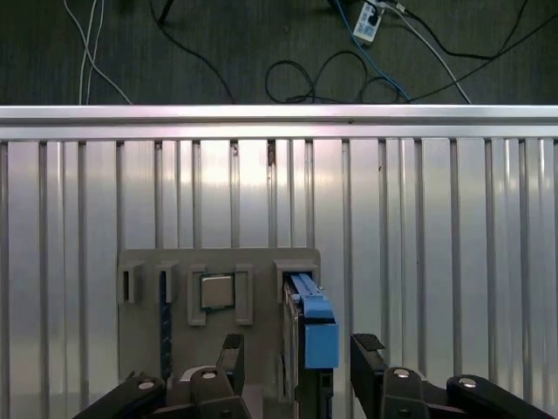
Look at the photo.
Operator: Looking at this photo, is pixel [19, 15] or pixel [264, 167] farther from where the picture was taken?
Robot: pixel [19, 15]
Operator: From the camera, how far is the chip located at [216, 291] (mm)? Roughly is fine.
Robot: 348
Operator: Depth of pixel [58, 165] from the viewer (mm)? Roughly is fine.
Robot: 361
